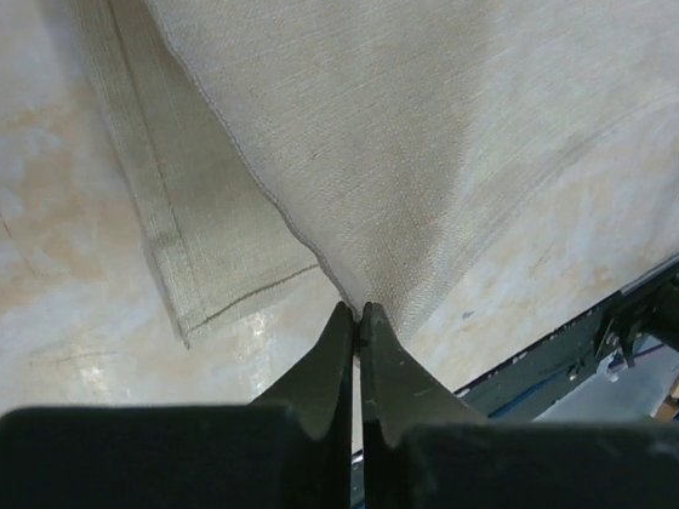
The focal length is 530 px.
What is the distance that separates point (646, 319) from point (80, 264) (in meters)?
0.521

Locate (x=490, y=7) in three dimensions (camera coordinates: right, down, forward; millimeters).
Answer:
(57, -94, 194)

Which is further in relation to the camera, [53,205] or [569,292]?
[569,292]

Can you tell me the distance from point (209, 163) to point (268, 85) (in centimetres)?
3.3

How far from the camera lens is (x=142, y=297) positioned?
0.602 feet

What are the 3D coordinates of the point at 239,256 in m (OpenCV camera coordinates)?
(-0.037, 0.001, 0.198)

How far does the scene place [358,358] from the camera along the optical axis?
112mm

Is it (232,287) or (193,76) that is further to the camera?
(232,287)

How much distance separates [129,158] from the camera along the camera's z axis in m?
0.155

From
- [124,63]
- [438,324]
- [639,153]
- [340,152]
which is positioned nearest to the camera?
[124,63]

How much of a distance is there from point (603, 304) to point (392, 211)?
0.373 metres

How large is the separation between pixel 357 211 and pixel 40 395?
12.4 centimetres

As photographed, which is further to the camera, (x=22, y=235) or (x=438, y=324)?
(x=438, y=324)

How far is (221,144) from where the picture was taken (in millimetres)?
169

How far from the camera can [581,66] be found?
0.243m

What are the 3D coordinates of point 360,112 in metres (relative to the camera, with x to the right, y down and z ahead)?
(0.007, -0.046, 0.170)

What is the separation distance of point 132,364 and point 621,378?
0.618 meters

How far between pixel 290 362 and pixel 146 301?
3.36 inches

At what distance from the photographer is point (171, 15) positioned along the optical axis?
0.136 meters

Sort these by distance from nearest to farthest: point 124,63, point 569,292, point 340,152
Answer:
1. point 124,63
2. point 340,152
3. point 569,292

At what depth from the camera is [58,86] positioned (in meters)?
0.135

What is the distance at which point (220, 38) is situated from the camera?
0.144 meters

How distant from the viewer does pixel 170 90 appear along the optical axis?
0.151 m
